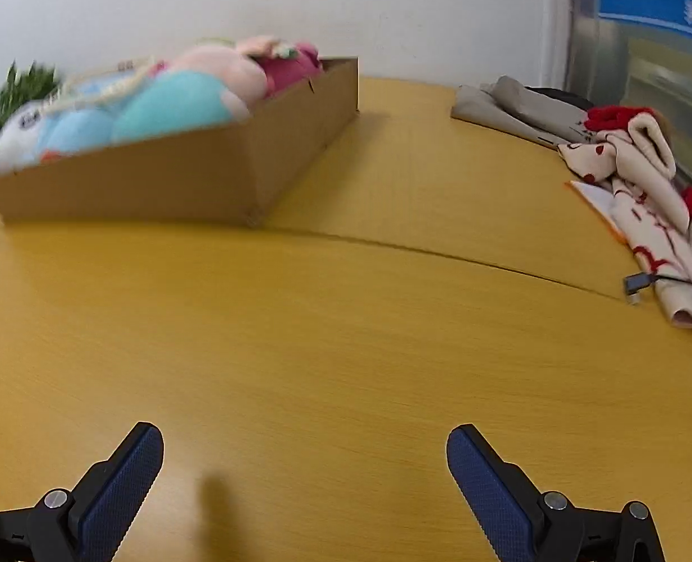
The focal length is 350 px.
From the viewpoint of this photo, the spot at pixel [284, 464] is 11.9 centimeters away.
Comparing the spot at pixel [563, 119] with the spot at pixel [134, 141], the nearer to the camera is the spot at pixel [134, 141].
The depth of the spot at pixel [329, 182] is 29.2 centimeters.
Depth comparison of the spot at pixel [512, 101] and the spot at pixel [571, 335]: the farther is the spot at pixel [512, 101].
